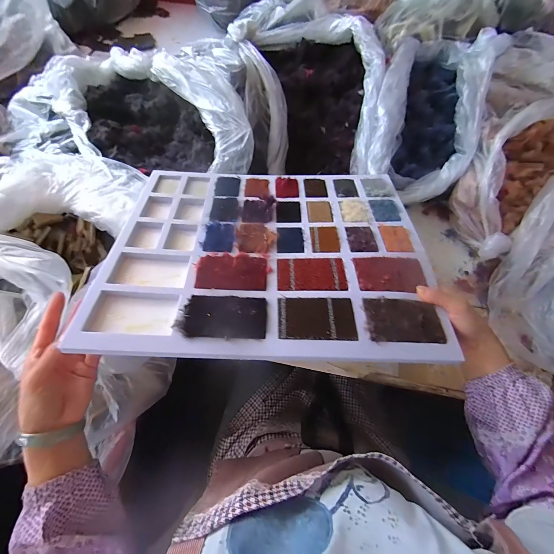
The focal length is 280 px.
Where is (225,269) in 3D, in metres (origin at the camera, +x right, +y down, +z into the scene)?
(-0.066, -0.010, 0.357)

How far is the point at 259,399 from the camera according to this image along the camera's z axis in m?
0.559

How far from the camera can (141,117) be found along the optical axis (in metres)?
0.591

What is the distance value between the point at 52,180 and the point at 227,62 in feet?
1.279

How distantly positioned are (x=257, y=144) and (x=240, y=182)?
5.08 inches

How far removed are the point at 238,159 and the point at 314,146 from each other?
20.4 cm

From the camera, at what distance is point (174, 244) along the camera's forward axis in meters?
0.391

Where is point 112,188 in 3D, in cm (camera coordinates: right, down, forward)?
(-27.9, -15.1, 47.4)

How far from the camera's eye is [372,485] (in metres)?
0.226

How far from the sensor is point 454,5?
66.8cm

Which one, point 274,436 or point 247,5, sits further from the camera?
point 247,5

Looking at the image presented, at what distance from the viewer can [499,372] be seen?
32.6cm

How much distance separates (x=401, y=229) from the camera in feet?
1.346

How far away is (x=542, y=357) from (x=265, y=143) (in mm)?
603

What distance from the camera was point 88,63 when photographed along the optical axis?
0.609m

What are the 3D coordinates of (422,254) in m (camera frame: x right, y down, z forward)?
(0.204, -0.032, 0.390)

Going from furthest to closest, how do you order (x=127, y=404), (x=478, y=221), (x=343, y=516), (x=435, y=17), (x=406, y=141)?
(x=435, y=17) → (x=406, y=141) → (x=478, y=221) → (x=127, y=404) → (x=343, y=516)

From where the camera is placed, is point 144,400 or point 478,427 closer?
point 478,427

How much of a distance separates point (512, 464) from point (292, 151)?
625 mm

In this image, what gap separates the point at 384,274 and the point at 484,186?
30.3 centimetres

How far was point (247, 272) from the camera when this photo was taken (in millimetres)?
357

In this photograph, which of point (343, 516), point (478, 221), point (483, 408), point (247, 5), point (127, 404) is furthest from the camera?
point (247, 5)

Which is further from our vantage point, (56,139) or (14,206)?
(56,139)
